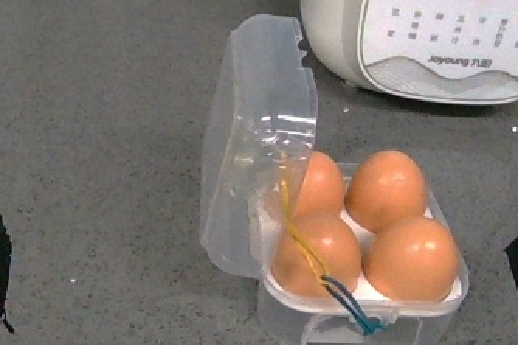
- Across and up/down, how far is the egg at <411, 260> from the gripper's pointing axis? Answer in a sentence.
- The sideways and vertical offset from the gripper's axis to the egg at <411, 260> is 3.2 in to the right and 4.9 in down.
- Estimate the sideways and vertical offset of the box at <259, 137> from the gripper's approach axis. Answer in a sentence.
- In the gripper's frame, pointing the fingers straight at the box at <259, 137> calls for a shift of 0.4 in to the right and 2.1 in down.
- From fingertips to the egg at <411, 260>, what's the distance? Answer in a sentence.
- The Euclidean distance from the gripper fingertips to the egg at <411, 260> is 7.6 in.
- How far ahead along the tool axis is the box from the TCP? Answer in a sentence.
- The along-axis distance from the fingertips to the box works out to 4.5 in.
